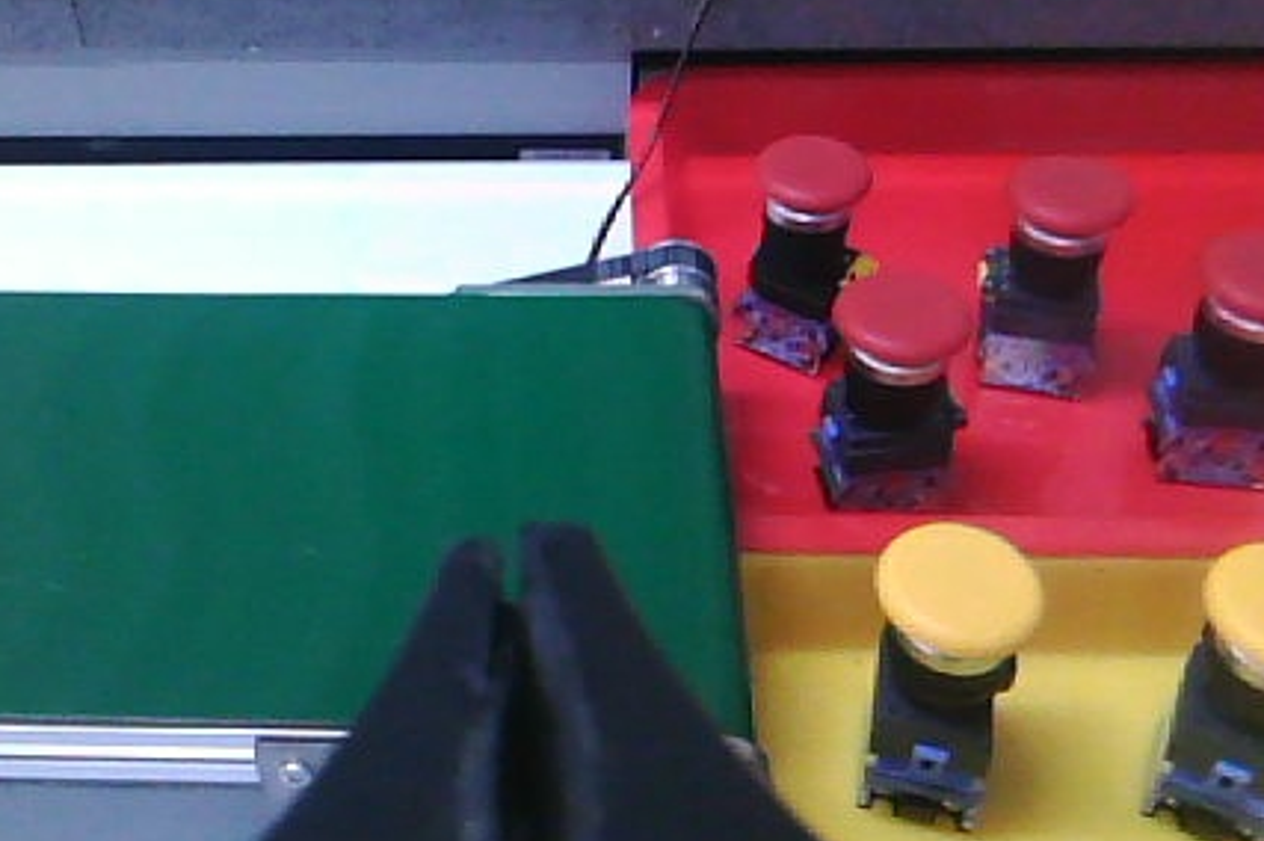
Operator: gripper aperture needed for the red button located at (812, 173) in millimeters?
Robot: 34 mm
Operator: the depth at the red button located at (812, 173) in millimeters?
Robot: 468 mm
